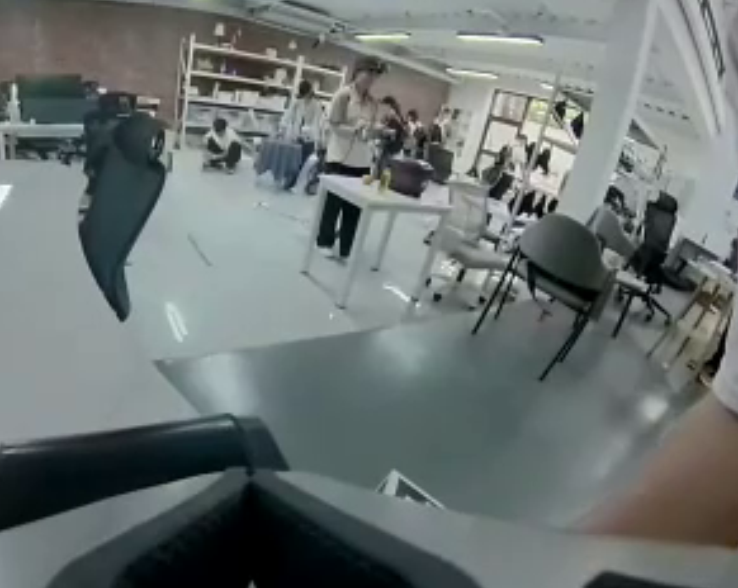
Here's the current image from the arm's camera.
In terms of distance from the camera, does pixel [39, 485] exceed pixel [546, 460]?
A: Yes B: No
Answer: B
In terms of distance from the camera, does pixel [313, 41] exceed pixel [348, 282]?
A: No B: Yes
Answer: B
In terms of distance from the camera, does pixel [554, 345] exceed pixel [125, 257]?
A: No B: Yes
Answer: B
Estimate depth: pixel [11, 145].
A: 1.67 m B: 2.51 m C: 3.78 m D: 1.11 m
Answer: B
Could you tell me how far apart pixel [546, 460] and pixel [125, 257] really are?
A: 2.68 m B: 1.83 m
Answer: B
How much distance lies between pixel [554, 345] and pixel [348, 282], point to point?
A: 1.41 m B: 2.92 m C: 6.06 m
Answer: A
